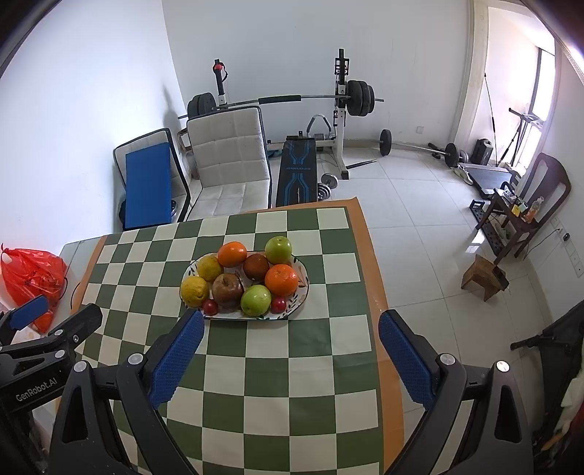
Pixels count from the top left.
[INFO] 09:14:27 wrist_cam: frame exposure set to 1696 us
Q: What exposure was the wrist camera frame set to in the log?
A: 1696 us
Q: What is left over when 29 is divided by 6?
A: The remainder is 5.
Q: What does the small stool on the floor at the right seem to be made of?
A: It seems to be made of wood.
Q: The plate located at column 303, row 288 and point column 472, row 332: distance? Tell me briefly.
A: Approximately 124.0 cm.
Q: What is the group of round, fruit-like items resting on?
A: They are resting in a tray on top of the checked tablecloth.
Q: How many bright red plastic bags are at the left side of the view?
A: There is one bright red plastic bag at the left.
